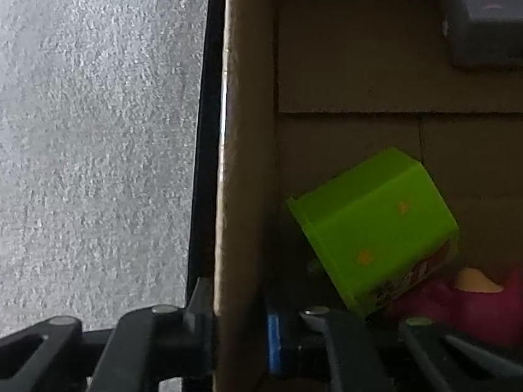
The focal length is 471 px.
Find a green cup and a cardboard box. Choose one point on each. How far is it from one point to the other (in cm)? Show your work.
Green cup: at (374, 230), depth ≈ 14.5 cm
Cardboard box: at (242, 109), depth ≈ 13.3 cm
Offset in the image plane ≈ 5.5 cm
Depth offset = 14.5 - 13.3 = 1.2 cm
Distance = √(offset in the image plane² + depth offset²) = √(5.5² + 1.2²) = 5.6 cm
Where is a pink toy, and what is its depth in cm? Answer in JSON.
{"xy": [474, 305], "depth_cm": 15.1}
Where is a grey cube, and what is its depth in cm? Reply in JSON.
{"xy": [490, 8], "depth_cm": 16.3}
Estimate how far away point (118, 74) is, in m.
0.25
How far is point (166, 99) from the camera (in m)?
0.24
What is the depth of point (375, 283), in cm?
14.2
